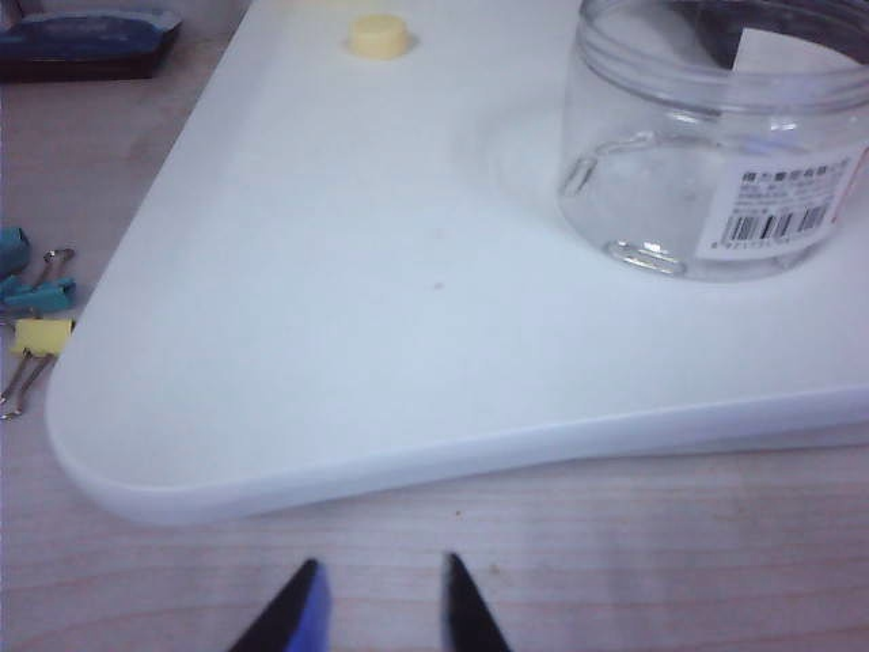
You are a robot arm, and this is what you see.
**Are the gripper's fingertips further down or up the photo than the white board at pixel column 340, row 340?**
Down.

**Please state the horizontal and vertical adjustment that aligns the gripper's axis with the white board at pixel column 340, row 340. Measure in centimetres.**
Left: 2.6 centimetres, down: 2.1 centimetres.

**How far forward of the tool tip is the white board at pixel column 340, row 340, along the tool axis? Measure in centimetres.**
10.8 centimetres.

